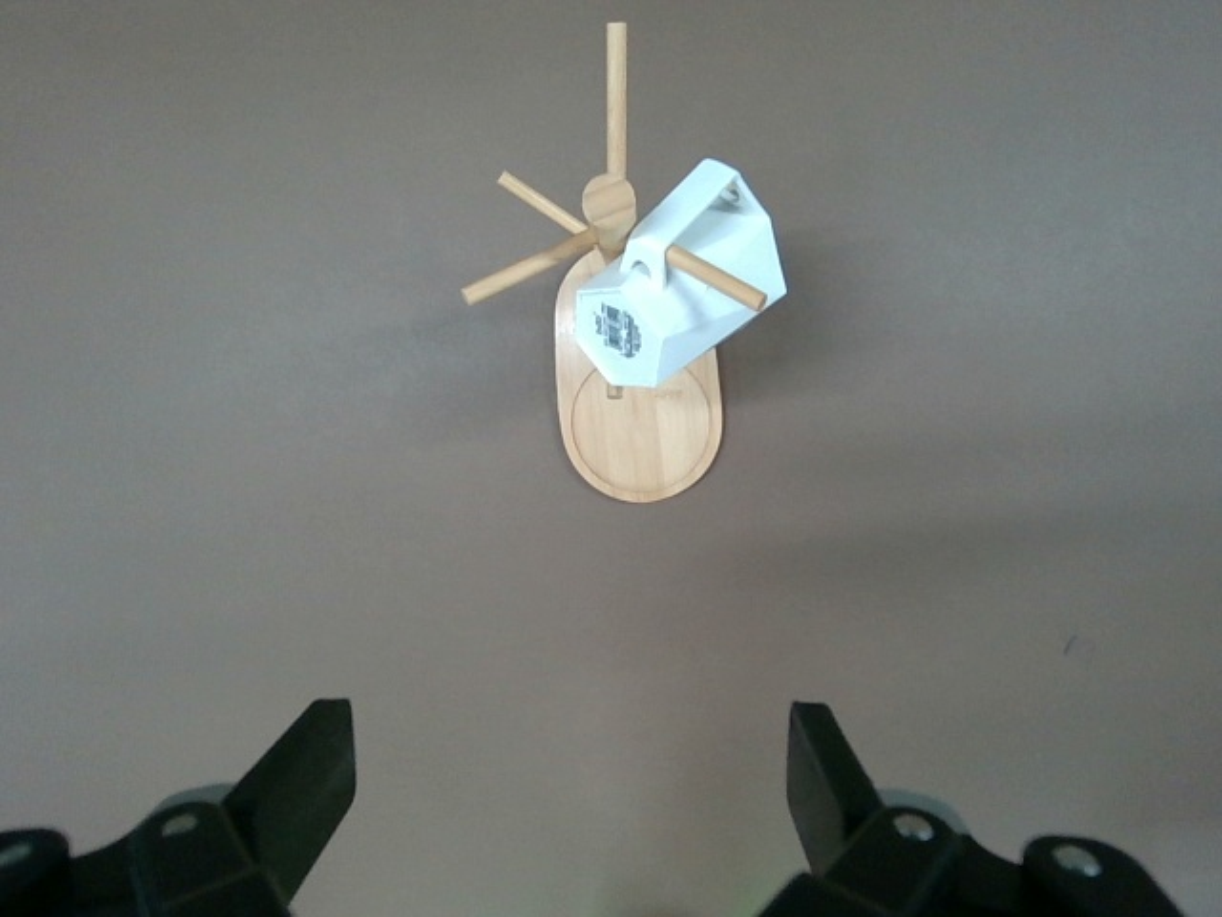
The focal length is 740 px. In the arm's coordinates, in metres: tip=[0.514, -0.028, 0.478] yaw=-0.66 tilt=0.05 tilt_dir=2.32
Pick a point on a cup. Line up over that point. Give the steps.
Cup: at (673, 308)
Spot straight below the gripper: (634, 494)
Gap right in the picture ≈ 0.030 m
Gap up in the picture ≈ 0.123 m
Picture right, in the arm's axes = (cos(yaw), sin(yaw)) = (cos(-0.66), sin(-0.66)) = (0.790, -0.613)
Picture up, in the arm's axes = (-sin(yaw), cos(yaw)) = (0.613, 0.790)
Move = gap right * picture right + gap up * picture up = 0.030 * (0.790, -0.613) + 0.123 * (0.613, 0.790) = (0.099, 0.079) m
Goal = tip + move = (0.514, -0.028) + (0.099, 0.079) = (0.613, 0.051) m
Length of the move = sqrt(0.099^2 + 0.079^2) = 0.127 m
Lined up to begin with (within 0.02 m)? 0.127 >= 0.02, so no
